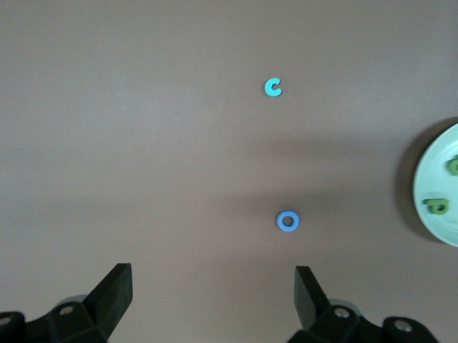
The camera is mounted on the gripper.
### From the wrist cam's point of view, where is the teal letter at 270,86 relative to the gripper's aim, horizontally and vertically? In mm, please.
65 mm right, 167 mm up.

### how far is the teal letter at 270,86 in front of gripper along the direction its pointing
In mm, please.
About 245 mm.

